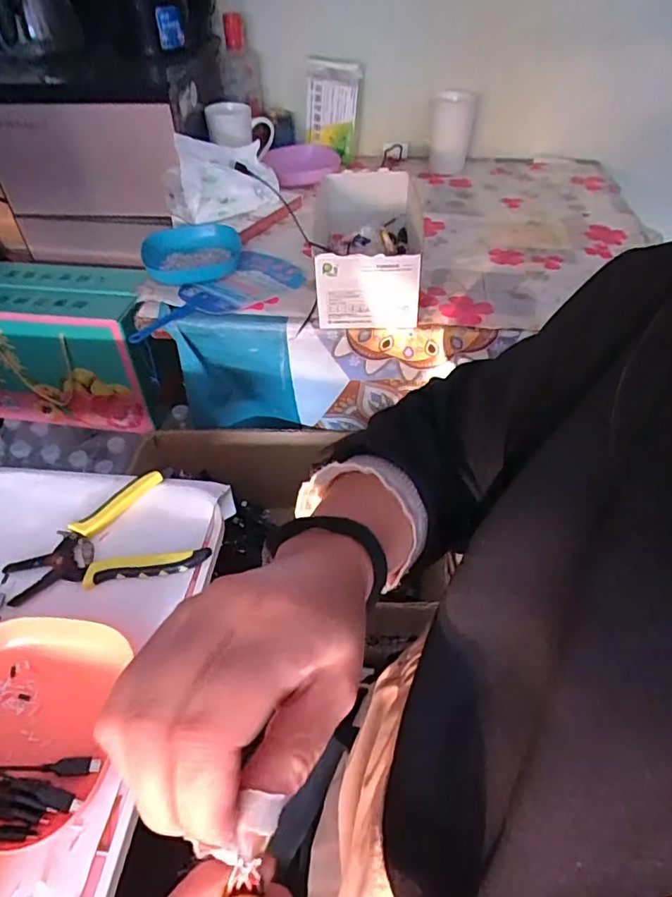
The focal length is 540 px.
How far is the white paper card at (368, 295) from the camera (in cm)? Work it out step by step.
Edges: (315, 289), (420, 289)
Actual size across the view ≈ 12.3 cm
Size in the image = 420 - 315 = 105 px
Distance from the camera = focal length × actual size / size in the image = 540 × 12.3 / 105 = 63.3 cm
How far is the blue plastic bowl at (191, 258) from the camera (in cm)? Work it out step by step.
Edges: (141, 260), (242, 248)
Actual size across the view ≈ 14.5 cm
Size in the image = √((242 - 141)² + (260 - 248)²) = 102 px
Distance from the camera = focal length × actual size / size in the image = 540 × 14.5 / 102 = 76.8 cm
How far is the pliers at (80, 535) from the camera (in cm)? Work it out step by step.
Edges: (1, 582), (163, 477)
Actual size across the view ≈ 17.3 cm
Size in the image = √((163 - 1)² + (582 - 477)²) = 193 px
Distance from the camera = focal length × actual size / size in the image = 540 × 17.3 / 193 = 48.4 cm
